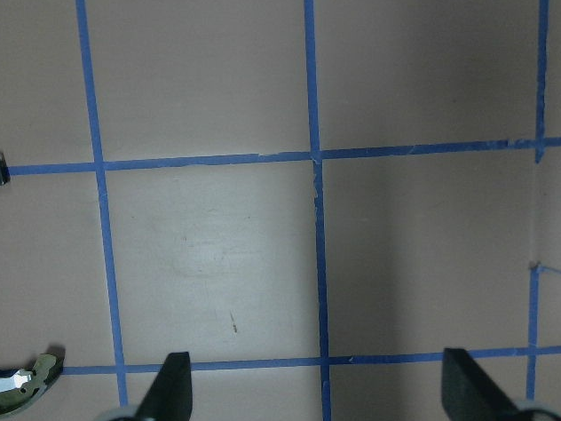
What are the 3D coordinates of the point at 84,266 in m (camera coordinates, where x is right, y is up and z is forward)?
(-0.224, -0.065, 0.473)

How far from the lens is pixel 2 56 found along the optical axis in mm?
443

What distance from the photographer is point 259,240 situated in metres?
0.465

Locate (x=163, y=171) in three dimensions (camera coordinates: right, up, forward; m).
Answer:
(-0.129, 0.043, 0.457)

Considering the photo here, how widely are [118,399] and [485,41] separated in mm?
581

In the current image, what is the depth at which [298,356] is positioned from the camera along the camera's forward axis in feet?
1.584

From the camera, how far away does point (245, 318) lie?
478mm

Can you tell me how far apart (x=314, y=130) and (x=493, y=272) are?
0.259 m

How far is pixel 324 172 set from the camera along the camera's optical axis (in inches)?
17.87

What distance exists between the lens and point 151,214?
463mm

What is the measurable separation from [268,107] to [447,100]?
0.193m

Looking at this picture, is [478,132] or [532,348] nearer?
[478,132]

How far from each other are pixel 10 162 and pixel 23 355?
229mm

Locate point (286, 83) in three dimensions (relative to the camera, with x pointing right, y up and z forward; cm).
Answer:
(0.6, 13.6, 44.2)

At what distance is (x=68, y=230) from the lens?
1.532 ft

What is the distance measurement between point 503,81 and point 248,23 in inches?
10.97

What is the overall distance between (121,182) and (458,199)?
375 millimetres

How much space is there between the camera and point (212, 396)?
1.612 ft

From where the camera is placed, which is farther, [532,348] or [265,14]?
[532,348]

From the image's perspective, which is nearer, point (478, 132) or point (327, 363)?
point (478, 132)

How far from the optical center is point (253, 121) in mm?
448
